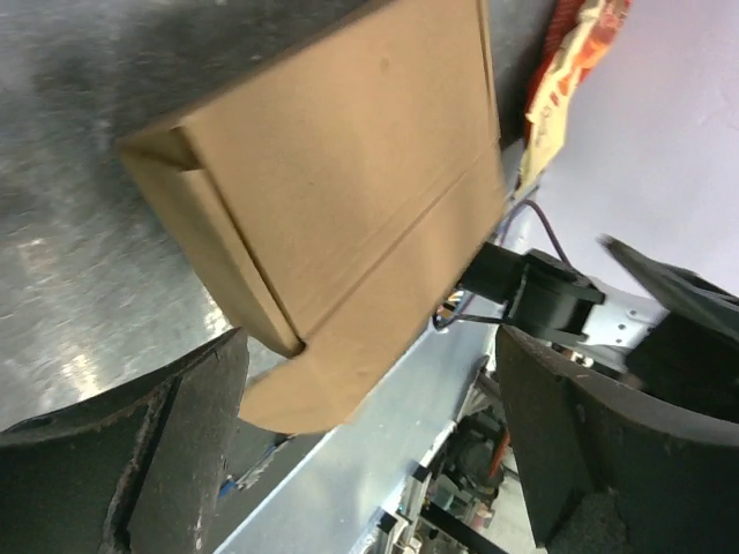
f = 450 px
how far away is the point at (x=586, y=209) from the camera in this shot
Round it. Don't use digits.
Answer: seventy-four centimetres
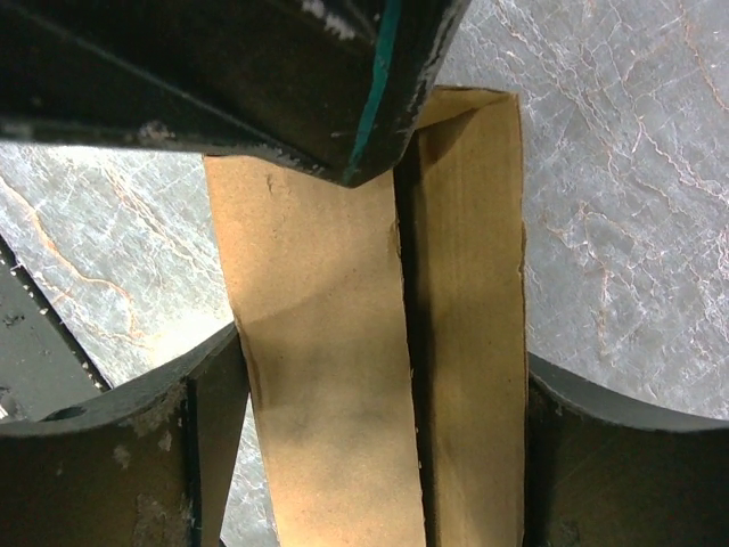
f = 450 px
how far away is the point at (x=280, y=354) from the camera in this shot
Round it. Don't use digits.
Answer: twelve centimetres
